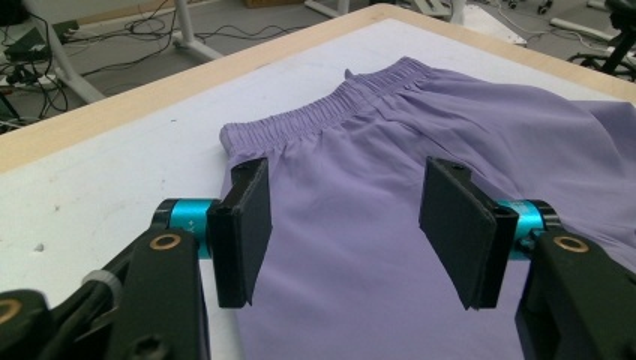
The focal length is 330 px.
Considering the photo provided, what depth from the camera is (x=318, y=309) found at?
0.609 ft

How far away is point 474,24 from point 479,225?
2414mm

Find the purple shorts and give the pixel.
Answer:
(420, 171)

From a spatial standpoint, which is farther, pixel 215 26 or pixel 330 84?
pixel 215 26

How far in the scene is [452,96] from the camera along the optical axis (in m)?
0.318

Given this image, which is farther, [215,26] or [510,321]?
[215,26]

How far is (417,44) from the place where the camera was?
0.454 m

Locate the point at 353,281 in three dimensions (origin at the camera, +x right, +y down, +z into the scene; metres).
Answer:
(0.021, 0.062, 0.199)

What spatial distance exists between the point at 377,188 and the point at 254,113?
0.145 metres

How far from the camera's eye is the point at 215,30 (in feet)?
6.535

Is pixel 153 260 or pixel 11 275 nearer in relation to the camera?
pixel 153 260

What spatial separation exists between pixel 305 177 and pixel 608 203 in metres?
0.237

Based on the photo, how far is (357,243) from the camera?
0.219 metres

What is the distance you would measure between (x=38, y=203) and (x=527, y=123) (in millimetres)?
386

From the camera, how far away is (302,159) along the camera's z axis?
10.72 inches

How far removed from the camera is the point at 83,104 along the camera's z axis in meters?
1.373

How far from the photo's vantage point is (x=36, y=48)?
165.6 cm

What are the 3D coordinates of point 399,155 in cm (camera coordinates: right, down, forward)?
(6.8, -2.1, 27.4)
